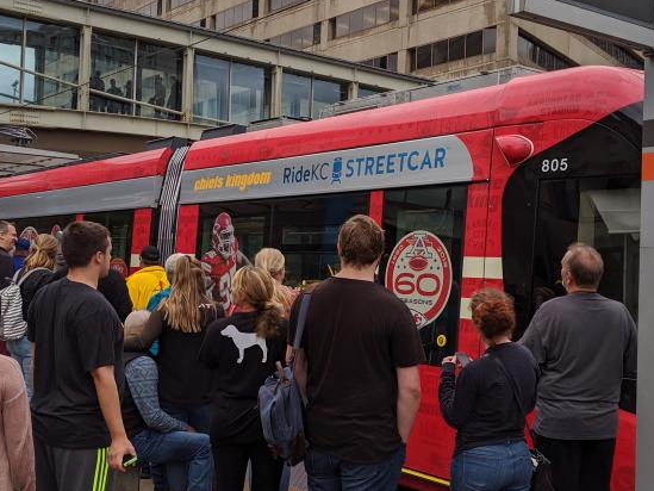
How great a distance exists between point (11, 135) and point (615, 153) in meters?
11.1

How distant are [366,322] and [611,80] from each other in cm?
249

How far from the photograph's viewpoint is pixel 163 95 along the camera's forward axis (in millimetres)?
26255

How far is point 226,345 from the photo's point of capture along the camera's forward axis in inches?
177

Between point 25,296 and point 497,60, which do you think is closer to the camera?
point 25,296

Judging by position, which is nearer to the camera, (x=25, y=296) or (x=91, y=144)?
(x=25, y=296)

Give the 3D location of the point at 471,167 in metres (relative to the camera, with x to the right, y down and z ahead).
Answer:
(1.01, -0.54, 5.85)

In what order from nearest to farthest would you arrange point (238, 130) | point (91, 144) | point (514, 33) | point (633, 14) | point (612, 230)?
point (633, 14)
point (612, 230)
point (238, 130)
point (91, 144)
point (514, 33)

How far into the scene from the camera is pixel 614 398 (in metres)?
4.38

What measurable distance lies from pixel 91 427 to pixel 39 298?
0.65 metres

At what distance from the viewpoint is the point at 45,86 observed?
23828 millimetres

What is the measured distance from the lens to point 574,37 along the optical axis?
43.0 m

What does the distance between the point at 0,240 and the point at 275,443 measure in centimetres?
516

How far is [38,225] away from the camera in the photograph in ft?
42.6

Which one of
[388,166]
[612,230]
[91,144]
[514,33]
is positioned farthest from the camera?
[514,33]

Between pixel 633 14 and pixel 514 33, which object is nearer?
pixel 633 14

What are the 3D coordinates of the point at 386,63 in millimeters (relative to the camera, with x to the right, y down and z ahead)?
(3228, -9806, 45442)

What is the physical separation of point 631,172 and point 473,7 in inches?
1461

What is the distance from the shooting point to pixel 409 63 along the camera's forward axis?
44.0 meters

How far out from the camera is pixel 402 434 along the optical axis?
379 centimetres

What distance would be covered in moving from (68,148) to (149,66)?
367 centimetres

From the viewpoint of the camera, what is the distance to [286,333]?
450 centimetres

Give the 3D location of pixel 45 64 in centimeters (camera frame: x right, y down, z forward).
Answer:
(-784, -504, 2389)
